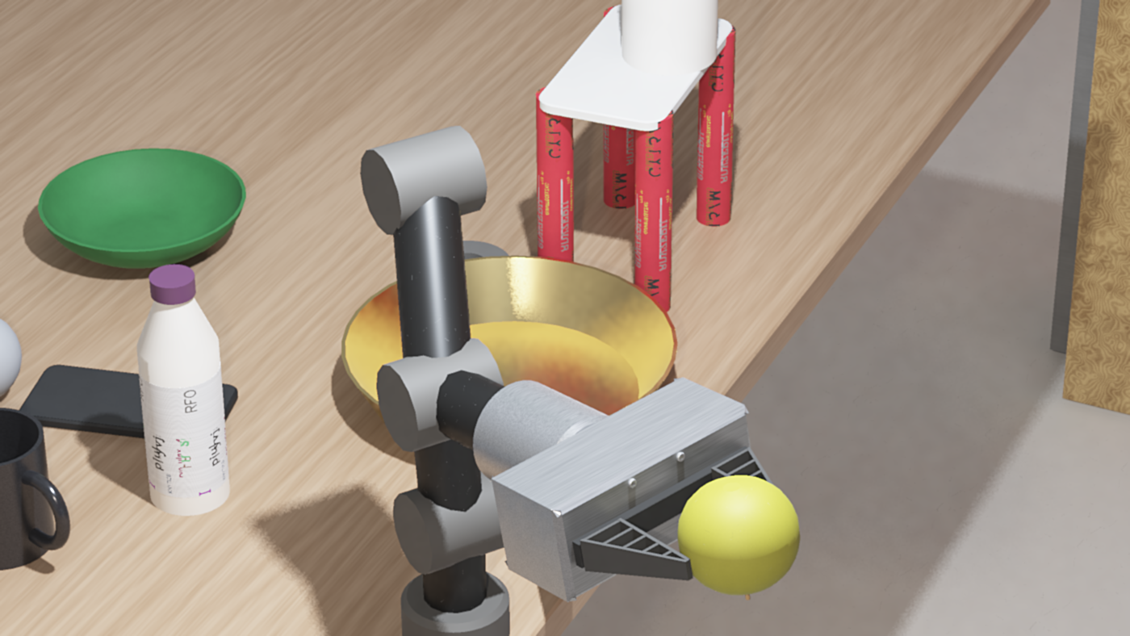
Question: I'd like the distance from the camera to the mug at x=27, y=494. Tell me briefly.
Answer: Approximately 6.8ft.

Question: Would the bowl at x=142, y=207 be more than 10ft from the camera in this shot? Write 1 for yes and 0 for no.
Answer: 0

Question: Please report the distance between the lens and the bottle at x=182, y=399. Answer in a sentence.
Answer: I'd estimate 6.9ft.

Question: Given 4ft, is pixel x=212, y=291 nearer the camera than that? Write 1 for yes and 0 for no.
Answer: 0

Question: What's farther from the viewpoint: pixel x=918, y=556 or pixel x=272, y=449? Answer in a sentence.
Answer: Pixel x=918, y=556 lies farther out.

